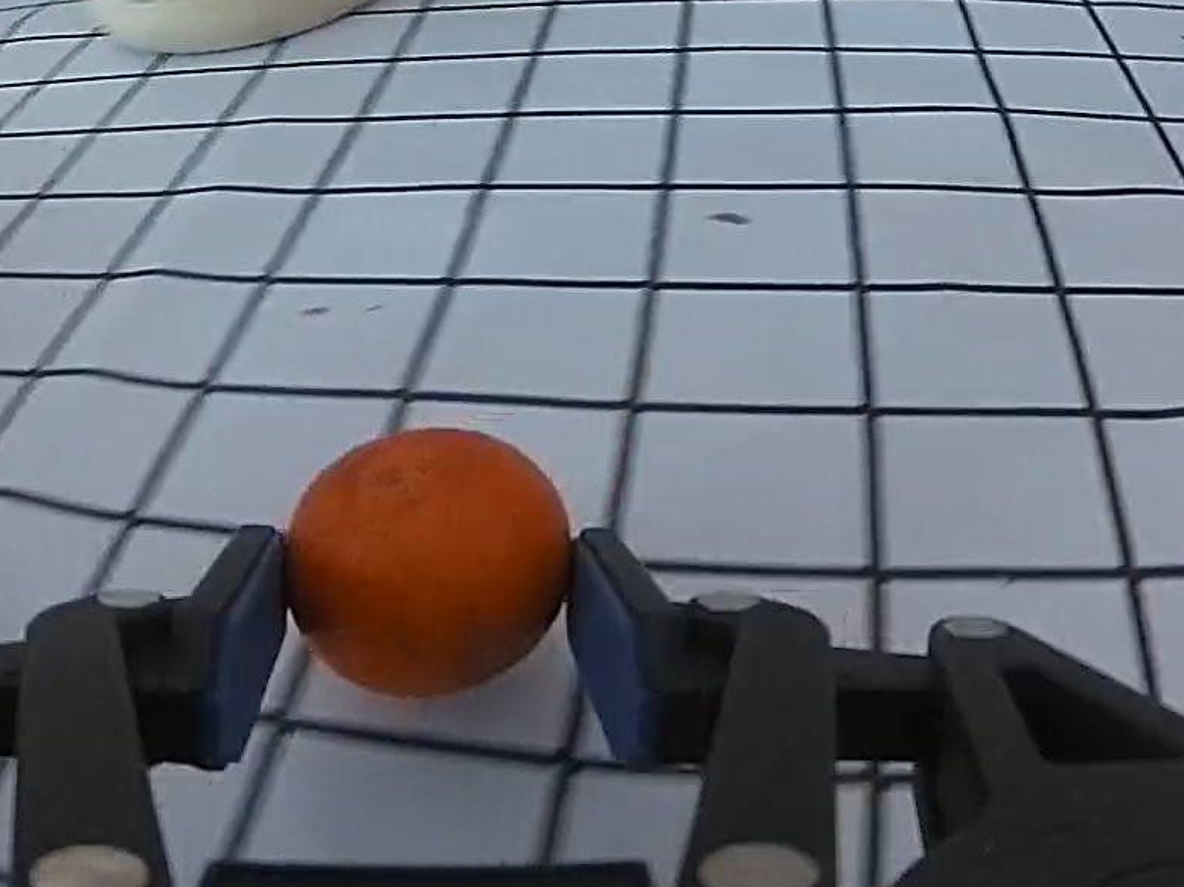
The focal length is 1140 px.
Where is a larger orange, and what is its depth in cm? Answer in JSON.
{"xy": [425, 552], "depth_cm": 13.5}
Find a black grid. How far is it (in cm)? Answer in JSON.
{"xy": [899, 249], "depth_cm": 25.2}
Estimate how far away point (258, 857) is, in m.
0.16
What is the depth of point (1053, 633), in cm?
16.3
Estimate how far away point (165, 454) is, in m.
0.24
